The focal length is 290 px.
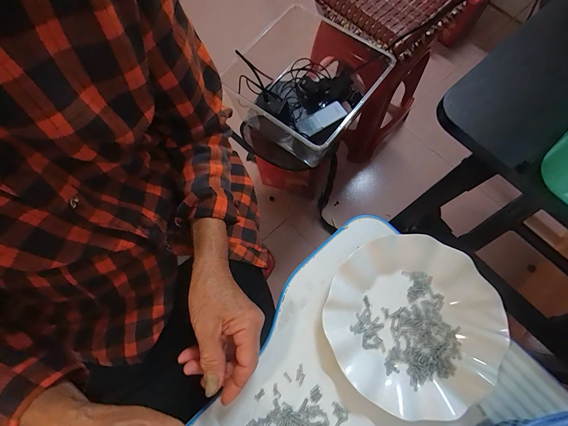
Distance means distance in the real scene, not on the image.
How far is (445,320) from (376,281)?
84 mm

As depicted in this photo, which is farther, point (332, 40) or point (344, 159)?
point (344, 159)

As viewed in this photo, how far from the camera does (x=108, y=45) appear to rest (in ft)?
0.665

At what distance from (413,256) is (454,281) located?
5.0cm

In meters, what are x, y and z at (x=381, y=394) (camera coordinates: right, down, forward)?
(0.099, 0.184, 0.293)

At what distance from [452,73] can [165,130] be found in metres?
1.313

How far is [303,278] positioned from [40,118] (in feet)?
0.912

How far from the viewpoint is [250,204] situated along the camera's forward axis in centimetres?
50.5

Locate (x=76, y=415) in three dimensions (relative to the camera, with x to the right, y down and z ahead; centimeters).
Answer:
(-17.1, 16.6, 23.7)

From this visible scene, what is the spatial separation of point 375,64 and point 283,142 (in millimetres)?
303

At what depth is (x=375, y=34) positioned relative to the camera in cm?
68.6

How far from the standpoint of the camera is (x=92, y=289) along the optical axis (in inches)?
13.73

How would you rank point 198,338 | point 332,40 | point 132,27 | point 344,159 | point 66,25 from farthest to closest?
1. point 344,159
2. point 332,40
3. point 198,338
4. point 132,27
5. point 66,25

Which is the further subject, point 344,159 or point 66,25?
point 344,159

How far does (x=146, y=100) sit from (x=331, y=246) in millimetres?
252

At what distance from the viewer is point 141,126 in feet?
0.894

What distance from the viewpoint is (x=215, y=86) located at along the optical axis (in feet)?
1.186

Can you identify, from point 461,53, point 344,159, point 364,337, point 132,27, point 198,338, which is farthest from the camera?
point 461,53

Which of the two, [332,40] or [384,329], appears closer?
[384,329]

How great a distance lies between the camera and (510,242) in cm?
101.1

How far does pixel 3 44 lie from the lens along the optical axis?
0.162m

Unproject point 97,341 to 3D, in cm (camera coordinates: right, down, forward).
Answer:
(-25.2, 17.4, 39.0)

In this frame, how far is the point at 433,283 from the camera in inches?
13.23
